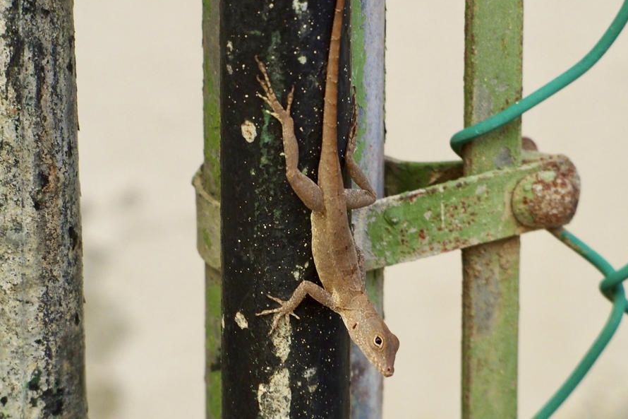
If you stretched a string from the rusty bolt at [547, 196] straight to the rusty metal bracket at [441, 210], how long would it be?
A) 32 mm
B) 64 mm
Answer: A
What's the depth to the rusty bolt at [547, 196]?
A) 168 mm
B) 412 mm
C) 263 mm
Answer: B
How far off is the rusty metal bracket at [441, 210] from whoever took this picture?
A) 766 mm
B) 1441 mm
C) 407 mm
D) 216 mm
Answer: C
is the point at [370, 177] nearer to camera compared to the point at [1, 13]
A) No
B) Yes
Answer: A
